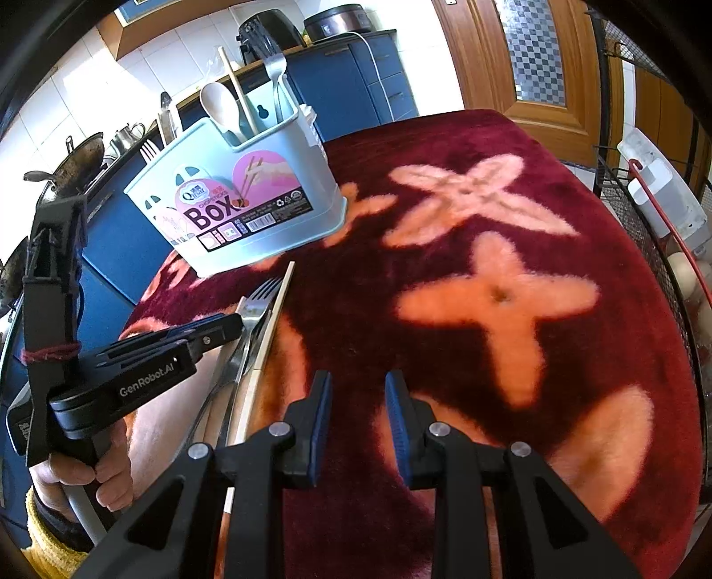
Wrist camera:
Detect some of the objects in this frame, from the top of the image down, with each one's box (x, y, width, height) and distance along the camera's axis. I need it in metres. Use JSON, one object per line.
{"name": "blue cabinet", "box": [289, 45, 91, 96], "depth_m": 0.779}
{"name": "metal spoon", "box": [200, 82, 47, 61], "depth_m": 0.164}
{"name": "metal fork", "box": [140, 139, 20, 26], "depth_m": 0.198}
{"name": "wooden chopstick", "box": [224, 261, 71, 252], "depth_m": 0.133}

